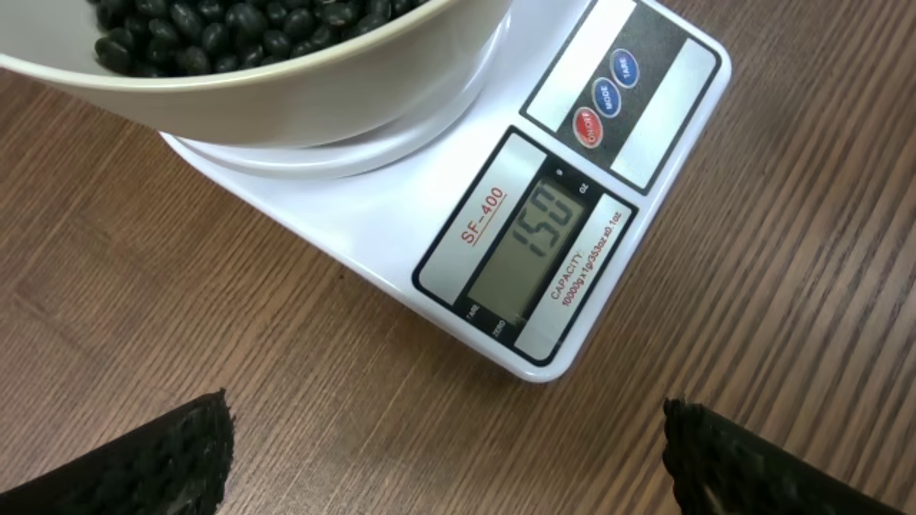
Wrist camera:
Prompt: How far should the jaws open to grab the display at (x=513, y=272)? No need to be exact.
Response: 2 cm

Prompt: What's the overall length of the display at (x=513, y=272)? No need to be exact.
Response: 5 cm

Prompt: Which is at less depth: the bowl at (x=309, y=100) or the scale at (x=491, y=222)?
Response: The bowl

